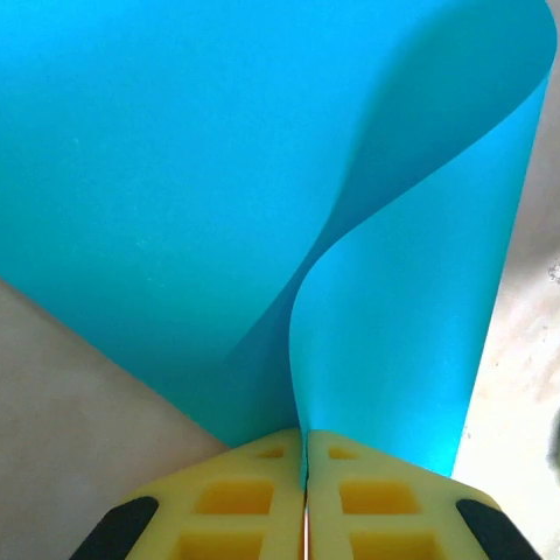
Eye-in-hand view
Q: Need the left-right offset of the teal paper sheet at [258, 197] wrt the fingertips. A rough figure will do. Say it as you would aloud.
A: Left by eight millimetres
